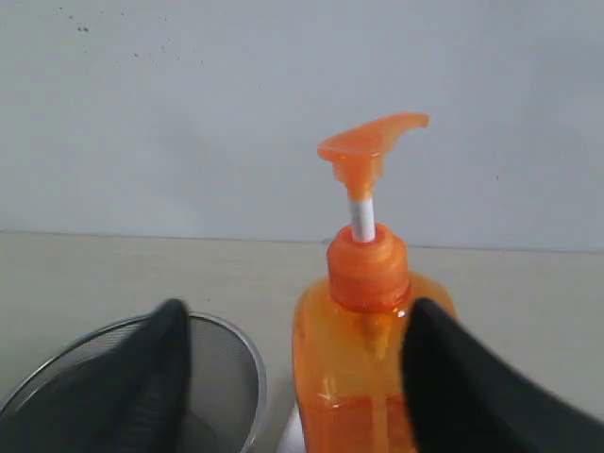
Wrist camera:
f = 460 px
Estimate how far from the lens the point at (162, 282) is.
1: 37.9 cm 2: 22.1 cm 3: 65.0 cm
3: 65.0 cm
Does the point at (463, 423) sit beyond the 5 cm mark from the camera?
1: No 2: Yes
2: Yes
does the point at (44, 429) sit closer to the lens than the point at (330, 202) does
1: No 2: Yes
2: Yes
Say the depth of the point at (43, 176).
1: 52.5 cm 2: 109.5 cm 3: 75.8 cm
3: 75.8 cm
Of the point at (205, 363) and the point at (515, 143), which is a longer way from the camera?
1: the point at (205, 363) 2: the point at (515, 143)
2: the point at (515, 143)
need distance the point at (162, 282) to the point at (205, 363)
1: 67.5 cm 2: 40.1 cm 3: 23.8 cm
3: 23.8 cm
